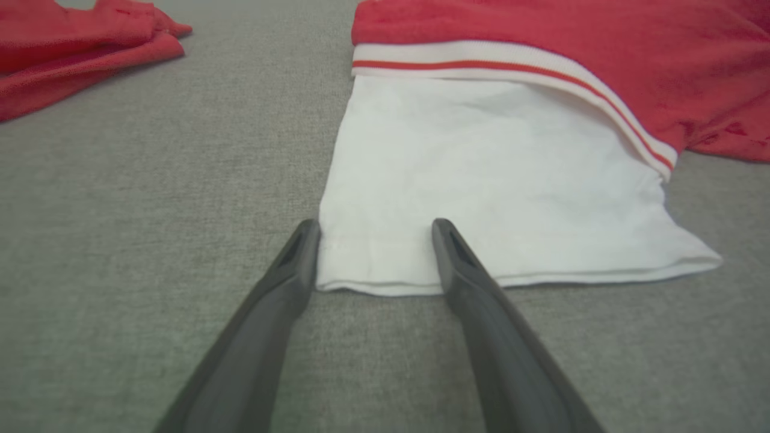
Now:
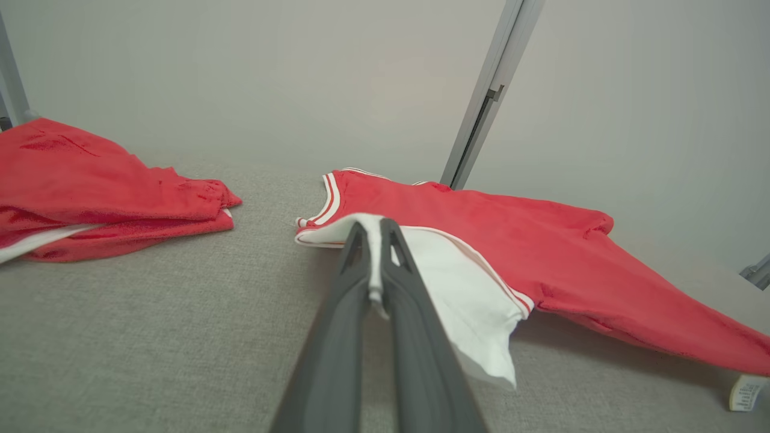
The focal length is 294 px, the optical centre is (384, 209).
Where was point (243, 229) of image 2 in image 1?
[199, 53]
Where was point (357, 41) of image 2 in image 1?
out of view
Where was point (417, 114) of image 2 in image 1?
out of view
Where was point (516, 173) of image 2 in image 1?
out of view
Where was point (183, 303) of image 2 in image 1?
[130, 139]
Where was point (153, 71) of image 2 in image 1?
out of view
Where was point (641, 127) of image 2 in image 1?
out of view
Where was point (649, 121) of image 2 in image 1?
out of view
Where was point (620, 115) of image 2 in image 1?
out of view
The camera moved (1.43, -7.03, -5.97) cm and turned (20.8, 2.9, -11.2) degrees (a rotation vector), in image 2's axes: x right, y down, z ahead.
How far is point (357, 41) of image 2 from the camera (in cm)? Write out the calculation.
Same point in image 1: out of view, so can't triangulate
Depth ≈ 56.4 cm
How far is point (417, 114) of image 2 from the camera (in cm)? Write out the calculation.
Same point in image 1: out of view, so can't triangulate
Depth ≈ 64.0 cm
